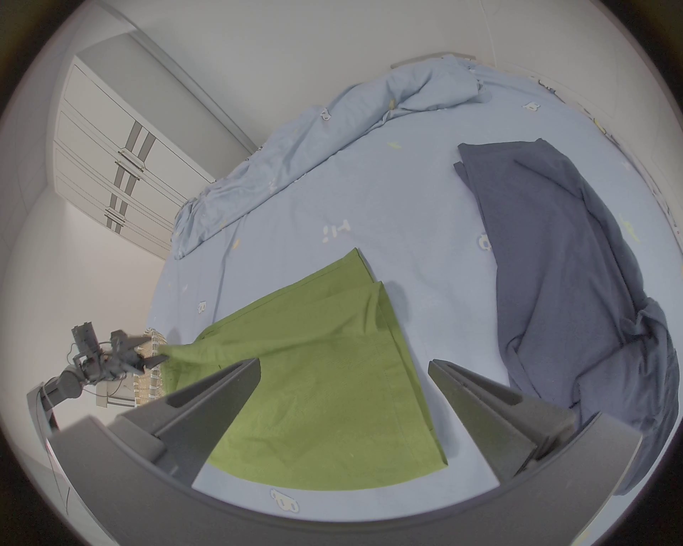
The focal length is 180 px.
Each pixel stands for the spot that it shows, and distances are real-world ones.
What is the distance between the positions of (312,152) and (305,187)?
0.348ft

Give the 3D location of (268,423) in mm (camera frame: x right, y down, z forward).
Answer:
(-92, 187, 183)

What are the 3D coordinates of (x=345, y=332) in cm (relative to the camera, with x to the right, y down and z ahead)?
(0.4, 6.4, 19.9)

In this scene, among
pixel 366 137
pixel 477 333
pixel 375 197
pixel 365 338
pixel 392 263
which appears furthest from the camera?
pixel 366 137

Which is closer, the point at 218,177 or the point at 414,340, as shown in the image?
the point at 414,340

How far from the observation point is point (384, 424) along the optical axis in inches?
5.40

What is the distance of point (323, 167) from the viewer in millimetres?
402

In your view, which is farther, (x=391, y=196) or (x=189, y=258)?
(x=189, y=258)

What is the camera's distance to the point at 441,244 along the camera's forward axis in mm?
201

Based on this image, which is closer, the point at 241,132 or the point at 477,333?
the point at 477,333

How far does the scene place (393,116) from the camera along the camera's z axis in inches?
14.70

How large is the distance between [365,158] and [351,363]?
371 mm

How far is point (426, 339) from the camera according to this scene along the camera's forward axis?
169 mm

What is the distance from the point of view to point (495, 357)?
0.13 meters

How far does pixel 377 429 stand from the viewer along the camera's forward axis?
13.7 centimetres

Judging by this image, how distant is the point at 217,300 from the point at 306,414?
1.104 ft

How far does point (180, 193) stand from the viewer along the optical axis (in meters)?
0.98

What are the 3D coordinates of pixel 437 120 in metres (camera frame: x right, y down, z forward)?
(0.211, -0.337, 0.302)

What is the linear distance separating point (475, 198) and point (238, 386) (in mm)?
300

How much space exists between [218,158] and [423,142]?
1283mm

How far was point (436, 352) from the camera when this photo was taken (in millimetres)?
160

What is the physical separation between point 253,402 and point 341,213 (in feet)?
1.04

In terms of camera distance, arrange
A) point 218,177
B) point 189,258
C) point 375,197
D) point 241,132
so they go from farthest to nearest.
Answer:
point 241,132 → point 218,177 → point 189,258 → point 375,197
